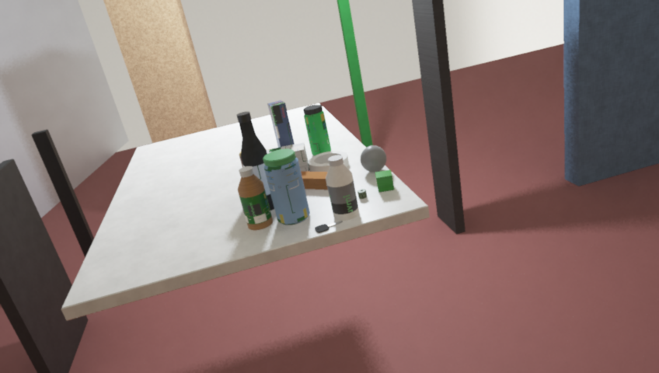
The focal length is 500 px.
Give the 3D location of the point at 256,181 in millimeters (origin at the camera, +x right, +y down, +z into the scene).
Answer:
(-154, -11, 1070)

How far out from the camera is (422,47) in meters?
2.37

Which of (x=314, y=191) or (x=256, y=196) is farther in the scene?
(x=314, y=191)

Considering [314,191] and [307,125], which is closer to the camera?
[314,191]

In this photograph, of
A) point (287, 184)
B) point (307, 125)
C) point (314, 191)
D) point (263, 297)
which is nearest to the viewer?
point (287, 184)

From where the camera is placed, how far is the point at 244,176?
3.478ft

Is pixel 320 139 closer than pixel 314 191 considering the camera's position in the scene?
No

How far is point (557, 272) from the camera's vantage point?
7.040 ft

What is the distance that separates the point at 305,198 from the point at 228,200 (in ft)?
0.94

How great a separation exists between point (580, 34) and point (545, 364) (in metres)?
1.64

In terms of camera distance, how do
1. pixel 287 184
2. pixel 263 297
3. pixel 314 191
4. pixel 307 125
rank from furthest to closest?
pixel 263 297 > pixel 307 125 > pixel 314 191 > pixel 287 184

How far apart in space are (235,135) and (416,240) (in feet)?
3.90

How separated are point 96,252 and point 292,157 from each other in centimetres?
51.0

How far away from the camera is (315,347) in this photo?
2000 mm

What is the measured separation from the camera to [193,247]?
1.08 m

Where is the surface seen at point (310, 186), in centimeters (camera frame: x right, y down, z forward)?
(-4.7, 0.1, 124.5)

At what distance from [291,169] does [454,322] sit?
1.24 metres

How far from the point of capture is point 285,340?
6.802ft

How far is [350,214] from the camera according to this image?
3.460 ft

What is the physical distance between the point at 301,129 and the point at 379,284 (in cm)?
91.1

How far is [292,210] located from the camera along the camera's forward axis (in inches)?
42.03

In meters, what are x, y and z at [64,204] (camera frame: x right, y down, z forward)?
(-1.356, 0.093, 2.573)

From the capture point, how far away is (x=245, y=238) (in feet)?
3.50
